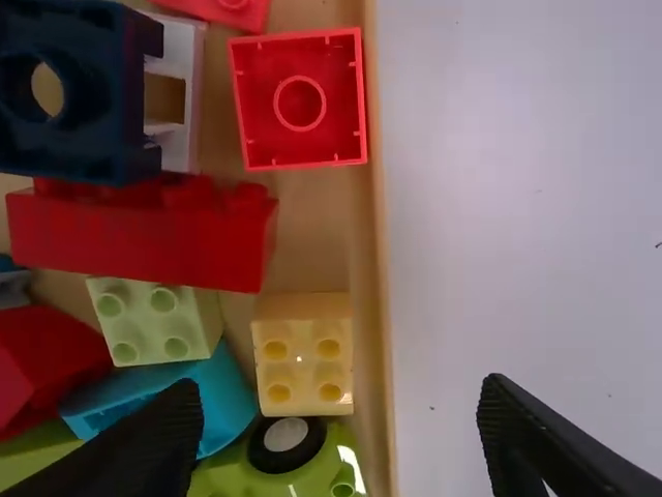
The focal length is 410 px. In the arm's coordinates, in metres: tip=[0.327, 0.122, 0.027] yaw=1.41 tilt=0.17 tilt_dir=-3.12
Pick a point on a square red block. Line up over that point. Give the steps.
Square red block: at (300, 98)
Where the gripper would land: (344, 331)
Offset right in the picture ≈ -0.010 m
Offset up in the picture ≈ 0.068 m
Picture right, in the arm's axes = (cos(yaw), sin(yaw)) = (cos(1.41), sin(1.41)) = (0.160, 0.987)
Picture up, in the arm's axes = (-sin(yaw), cos(yaw)) = (-0.987, 0.160)
Move = offset right × picture right + offset up × picture up = -0.010 × (0.160, 0.987) + 0.068 × (-0.987, 0.160) = (-0.069, 0.001) m
Goal = tip + move = (0.327, 0.122) + (-0.069, 0.001) = (0.258, 0.123) m
Distance to move = √((-0.069)² + 0.001²) = 0.069 m
Lined up to begin with (within 0.02 m)? 0.069 ≥ 0.02, so no
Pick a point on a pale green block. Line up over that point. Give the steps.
Pale green block: at (155, 321)
Where the gripper would land: (344, 331)
Offset right in the picture ≈ -0.059 m
Offset up in the picture ≈ 0.005 m
Picture right, in the arm's axes = (cos(yaw), sin(yaw)) = (cos(1.41), sin(1.41)) = (0.160, 0.987)
Picture up, in the arm's axes = (-sin(yaw), cos(yaw)) = (-0.987, 0.160)
Move = offset right × picture right + offset up × picture up = -0.059 × (0.160, 0.987) + 0.005 × (-0.987, 0.160) = (-0.014, -0.057) m
Goal = tip + move = (0.327, 0.122) + (-0.014, -0.057) = (0.313, 0.065) m
Distance to move = √((-0.014)² + (-0.057)²) = 0.059 m
Lined up to begin with (within 0.02 m)? 0.059 ≥ 0.02, so no
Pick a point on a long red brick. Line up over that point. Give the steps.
Long red brick: at (140, 233)
Where the gripper would land: (344, 331)
Offset right in the picture ≈ -0.051 m
Offset up in the picture ≈ 0.035 m
Picture right, in the arm's axes = (cos(yaw), sin(yaw)) = (cos(1.41), sin(1.41)) = (0.160, 0.987)
Picture up, in the arm's axes = (-sin(yaw), cos(yaw)) = (-0.987, 0.160)
Move = offset right × picture right + offset up × picture up = -0.051 × (0.160, 0.987) + 0.035 × (-0.987, 0.160) = (-0.043, -0.045) m
Goal = tip + move = (0.327, 0.122) + (-0.043, -0.045) = (0.284, 0.077) m
Distance to move = √((-0.043)² + (-0.045)²) = 0.062 m
Lined up to begin with (within 0.02 m)? 0.062 ≥ 0.02, so no
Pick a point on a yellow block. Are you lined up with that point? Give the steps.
Yellow block: at (302, 357)
Where the gripper would land: (344, 331)
Offset right in the picture ≈ -0.014 m
Offset up in the picture ≈ -0.009 m
Picture right, in the arm's axes = (cos(yaw), sin(yaw)) = (cos(1.41), sin(1.41)) = (0.160, 0.987)
Picture up, in the arm's axes = (-sin(yaw), cos(yaw)) = (-0.987, 0.160)
Move = offset right × picture right + offset up × picture up = -0.014 × (0.160, 0.987) + (-0.009) × (-0.987, 0.160) = (0.007, -0.015) m
Goal = tip + move = (0.327, 0.122) + (0.007, -0.015) = (0.334, 0.107) m
Distance to move = √(0.007² + (-0.015)²) = 0.017 m
Lined up (within 0.02 m)? 0.017 < 0.02, so yes
